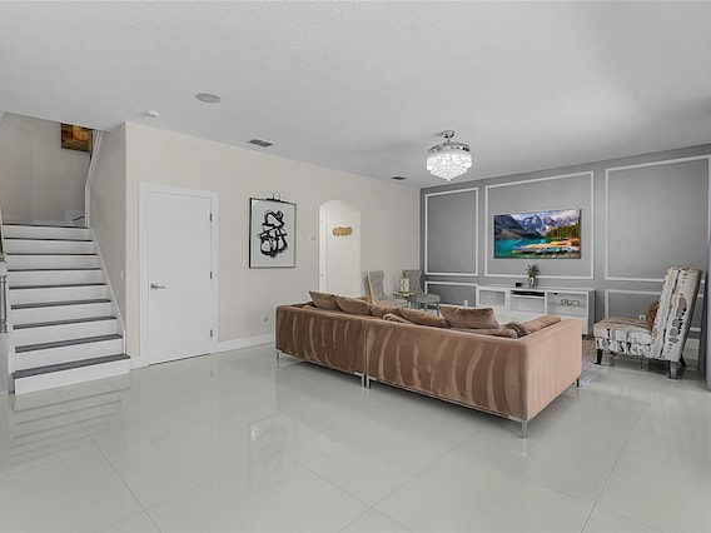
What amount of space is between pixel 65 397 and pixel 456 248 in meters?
6.51

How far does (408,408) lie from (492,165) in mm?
4498

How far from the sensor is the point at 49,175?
21.7 feet

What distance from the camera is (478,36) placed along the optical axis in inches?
106

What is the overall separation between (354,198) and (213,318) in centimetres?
323

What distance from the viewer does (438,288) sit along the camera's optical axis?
8.28 metres

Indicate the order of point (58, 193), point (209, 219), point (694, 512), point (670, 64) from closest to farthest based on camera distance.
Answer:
1. point (694, 512)
2. point (670, 64)
3. point (209, 219)
4. point (58, 193)

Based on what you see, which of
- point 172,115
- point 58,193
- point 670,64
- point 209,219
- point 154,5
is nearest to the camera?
point 154,5

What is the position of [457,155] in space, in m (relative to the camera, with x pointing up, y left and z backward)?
(1.21, -1.12, -4.36)

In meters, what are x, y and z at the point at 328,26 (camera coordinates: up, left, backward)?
(1.55, 0.17, -2.59)

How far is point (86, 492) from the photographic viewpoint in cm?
217

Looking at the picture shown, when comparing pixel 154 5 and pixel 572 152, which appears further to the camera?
pixel 572 152

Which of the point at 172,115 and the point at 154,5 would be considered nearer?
the point at 154,5

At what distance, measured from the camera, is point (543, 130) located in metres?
4.64

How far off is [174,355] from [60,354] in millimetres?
1141

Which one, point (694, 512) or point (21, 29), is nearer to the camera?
point (694, 512)

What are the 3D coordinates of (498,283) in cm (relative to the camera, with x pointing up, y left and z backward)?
(-31, -263, -731)

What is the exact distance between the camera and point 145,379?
4.16 metres

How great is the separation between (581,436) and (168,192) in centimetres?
483

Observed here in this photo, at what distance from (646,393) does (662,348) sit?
2.50 feet

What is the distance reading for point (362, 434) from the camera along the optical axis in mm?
2843

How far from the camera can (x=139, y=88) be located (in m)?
3.58

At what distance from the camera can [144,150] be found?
4.65 metres
